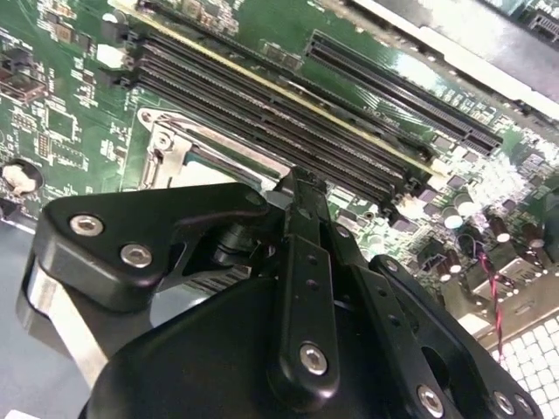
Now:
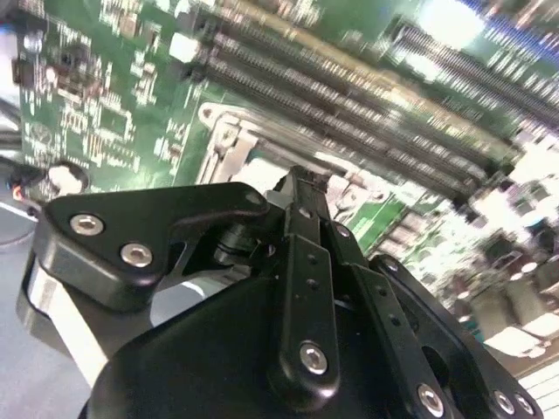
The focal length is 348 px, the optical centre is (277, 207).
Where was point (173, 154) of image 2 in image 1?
[118, 155]
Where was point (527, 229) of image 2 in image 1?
[453, 232]
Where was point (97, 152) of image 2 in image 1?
[48, 152]
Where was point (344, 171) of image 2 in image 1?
[277, 174]
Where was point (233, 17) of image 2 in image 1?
[159, 28]
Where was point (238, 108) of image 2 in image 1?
[173, 113]
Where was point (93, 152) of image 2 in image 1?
[44, 152]
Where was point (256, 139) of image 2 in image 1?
[191, 142]
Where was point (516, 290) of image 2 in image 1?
[448, 290]
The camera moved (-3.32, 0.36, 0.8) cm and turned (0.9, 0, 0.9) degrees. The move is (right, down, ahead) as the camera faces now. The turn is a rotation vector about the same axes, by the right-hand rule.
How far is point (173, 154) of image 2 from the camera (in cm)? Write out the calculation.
Same point in image 1: (118, 155)
Lens distortion: small
Corrected for the turn = (118, 155) rotated by (-0.9, 0, -0.9) degrees = (118, 163)
Disparity in x = 118 - 173 = -55 px
Pixels from centre = 118 - 277 = -159 px
Depth = (focal length * move right - pixels from centre * move ahead) / disparity = (348 * (-3.32) - (-159) * 0.8) / (-55) = (-1155.36 - (-127.2)) / (-55) = -1028.16 / (-55) = 18.7 cm
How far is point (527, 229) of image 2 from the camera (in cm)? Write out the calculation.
Same point in image 1: (453, 232)
Lens distortion: small
Corrected for the turn = (453, 232) rotated by (-0.9, 0, -0.9) degrees = (454, 235)
Disparity in x = 454 - 527 = -73 px
Pixels from centre = 454 - 277 = 177 px
Depth = (focal length * move right - pixels from centre * move ahead) / disparity = (348 * (-3.32) - 177 * 0.8) / (-73) = (-1155.36 - 141.6) / (-73) = -1296.96 / (-73) = 17.8 cm
